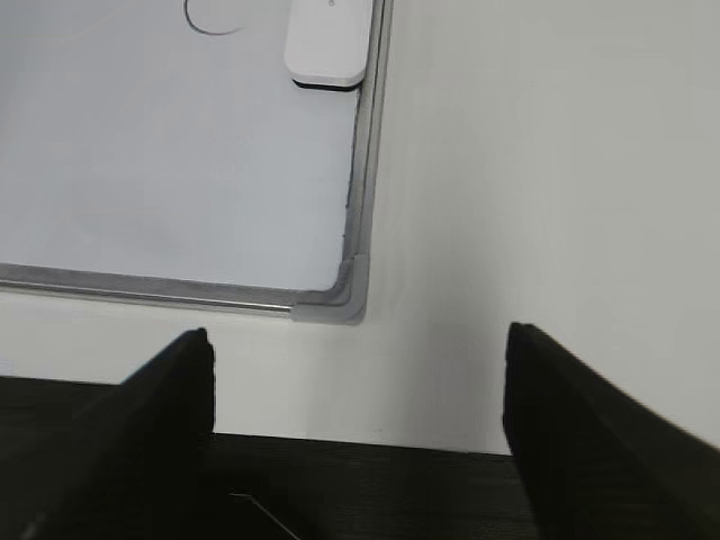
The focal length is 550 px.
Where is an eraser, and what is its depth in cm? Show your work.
Location: (329, 38)
Endpoints: (286, 36), (368, 46)
Span in pixels = sqrt((368 - 286)^2 + (46 - 36)^2) = 83 px
Real span: about 6.2 cm
Distance = focal length * real span / span in pixels = 550 * 6.2 / 83 = 41.1 cm
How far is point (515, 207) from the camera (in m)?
0.400
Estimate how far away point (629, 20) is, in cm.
45.5
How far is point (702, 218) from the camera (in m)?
0.398
